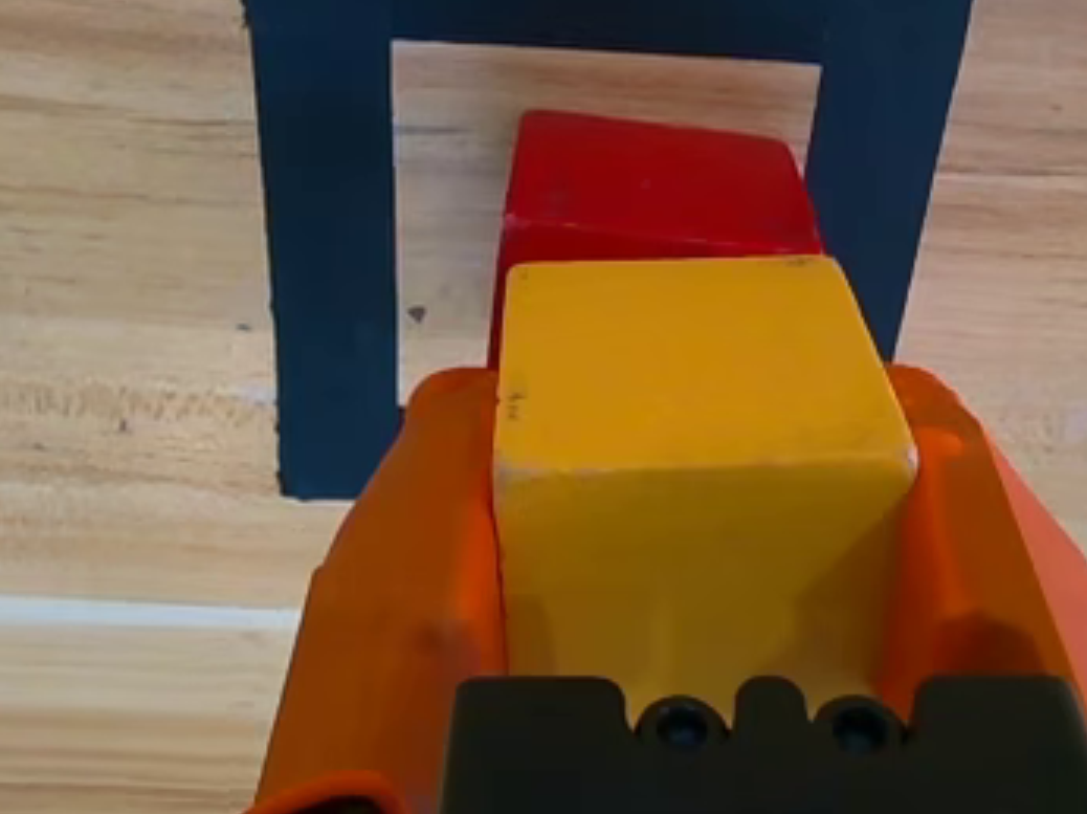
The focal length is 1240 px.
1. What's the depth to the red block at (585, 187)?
About 16cm
